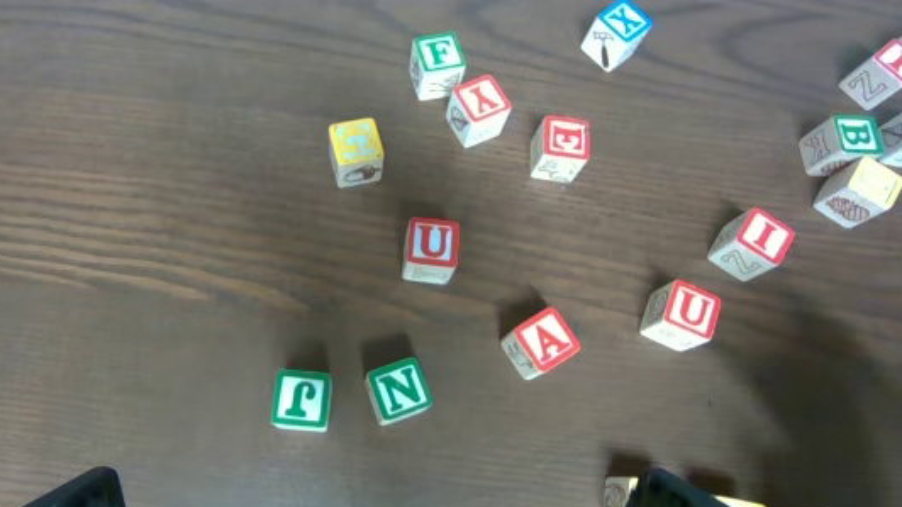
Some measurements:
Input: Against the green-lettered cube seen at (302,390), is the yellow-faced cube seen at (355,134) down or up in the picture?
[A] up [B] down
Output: A
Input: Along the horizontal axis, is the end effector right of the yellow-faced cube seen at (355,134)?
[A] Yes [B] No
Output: A
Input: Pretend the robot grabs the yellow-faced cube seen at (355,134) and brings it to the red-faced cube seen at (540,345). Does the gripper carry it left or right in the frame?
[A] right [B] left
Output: A
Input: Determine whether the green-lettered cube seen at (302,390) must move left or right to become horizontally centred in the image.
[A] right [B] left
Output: A
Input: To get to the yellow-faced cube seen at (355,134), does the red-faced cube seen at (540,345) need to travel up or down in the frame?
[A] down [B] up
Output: B
